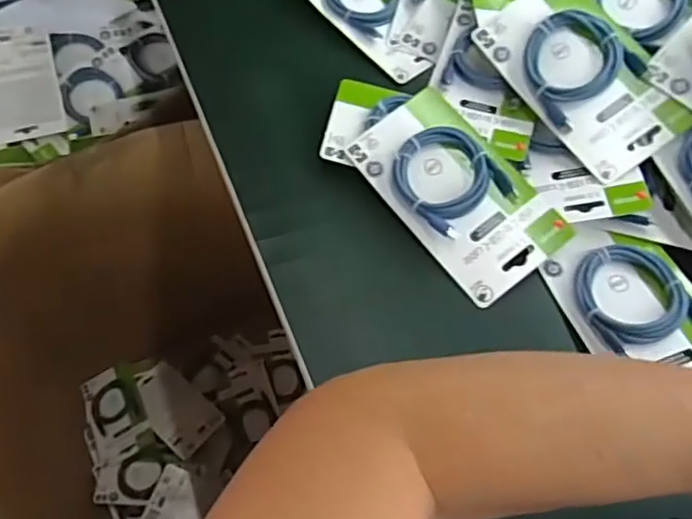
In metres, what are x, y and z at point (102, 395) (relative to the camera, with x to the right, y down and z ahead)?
(-0.461, 0.254, 1.199)

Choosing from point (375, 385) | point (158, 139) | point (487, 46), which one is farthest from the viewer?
point (158, 139)

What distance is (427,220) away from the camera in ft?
1.698

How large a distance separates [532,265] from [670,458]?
0.247 meters

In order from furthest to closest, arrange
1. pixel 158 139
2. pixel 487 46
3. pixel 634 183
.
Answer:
1. pixel 158 139
2. pixel 487 46
3. pixel 634 183

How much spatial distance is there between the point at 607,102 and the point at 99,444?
100.9 centimetres

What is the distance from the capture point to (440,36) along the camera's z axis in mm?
630

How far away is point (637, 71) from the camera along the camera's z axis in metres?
0.533

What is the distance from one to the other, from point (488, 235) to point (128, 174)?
0.519 m

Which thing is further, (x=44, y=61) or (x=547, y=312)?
(x=44, y=61)

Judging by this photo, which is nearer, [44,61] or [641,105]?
[641,105]

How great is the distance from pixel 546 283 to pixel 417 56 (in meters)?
0.272

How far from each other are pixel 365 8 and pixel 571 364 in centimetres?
48.5

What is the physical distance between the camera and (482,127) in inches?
22.15

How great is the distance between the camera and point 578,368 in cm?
29.3

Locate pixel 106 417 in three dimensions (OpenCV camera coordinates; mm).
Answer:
(-440, 288, 1169)

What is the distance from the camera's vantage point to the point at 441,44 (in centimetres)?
62.9

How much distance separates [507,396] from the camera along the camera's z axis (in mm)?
278

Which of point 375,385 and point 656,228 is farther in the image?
point 656,228

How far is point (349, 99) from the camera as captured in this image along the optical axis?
1.914ft

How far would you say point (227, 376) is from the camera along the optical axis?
1.225 m

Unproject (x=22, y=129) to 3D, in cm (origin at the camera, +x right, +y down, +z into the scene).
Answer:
(-42.4, -17.0, 80.2)

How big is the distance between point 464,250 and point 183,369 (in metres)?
0.853
